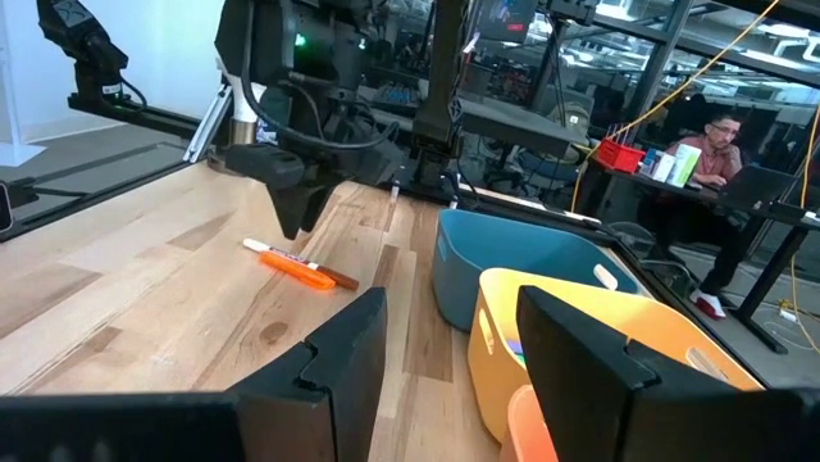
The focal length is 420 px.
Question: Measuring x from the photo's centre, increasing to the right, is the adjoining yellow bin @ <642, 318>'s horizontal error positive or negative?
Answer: positive

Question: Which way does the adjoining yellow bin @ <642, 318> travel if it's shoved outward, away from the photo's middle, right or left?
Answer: right

